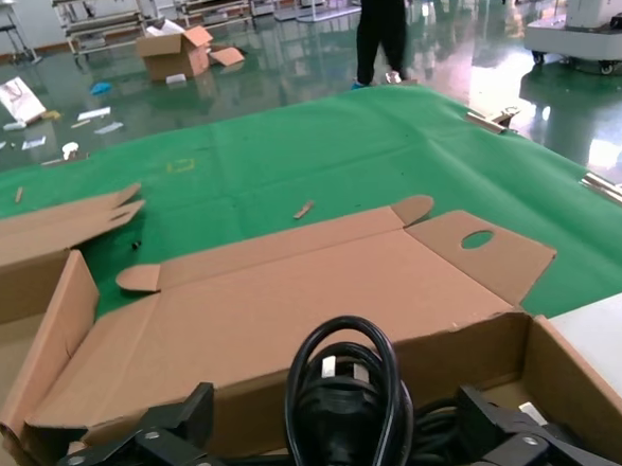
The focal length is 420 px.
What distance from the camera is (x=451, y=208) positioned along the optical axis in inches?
16.49

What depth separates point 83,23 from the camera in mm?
5414

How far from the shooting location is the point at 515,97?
104.10 inches

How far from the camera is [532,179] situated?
1.442ft

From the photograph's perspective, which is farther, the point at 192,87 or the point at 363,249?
the point at 192,87

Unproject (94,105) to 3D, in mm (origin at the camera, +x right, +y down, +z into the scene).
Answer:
(-1947, -1151, 3698)

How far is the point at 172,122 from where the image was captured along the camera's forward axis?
10.112 feet

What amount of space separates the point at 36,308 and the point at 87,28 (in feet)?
21.027

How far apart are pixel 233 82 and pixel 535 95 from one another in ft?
8.209

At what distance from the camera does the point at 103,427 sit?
0.209 metres

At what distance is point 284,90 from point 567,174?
3.193 meters

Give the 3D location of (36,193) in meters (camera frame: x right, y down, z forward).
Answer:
(-0.400, -0.058, 0.599)

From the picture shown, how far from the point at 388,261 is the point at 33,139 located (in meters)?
3.661

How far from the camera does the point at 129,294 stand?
0.377 metres

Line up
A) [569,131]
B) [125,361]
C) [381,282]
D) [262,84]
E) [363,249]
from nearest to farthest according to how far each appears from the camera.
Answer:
[125,361]
[381,282]
[363,249]
[569,131]
[262,84]

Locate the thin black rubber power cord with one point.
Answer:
[345,400]

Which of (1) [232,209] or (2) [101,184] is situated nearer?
(1) [232,209]

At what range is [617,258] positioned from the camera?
0.327m
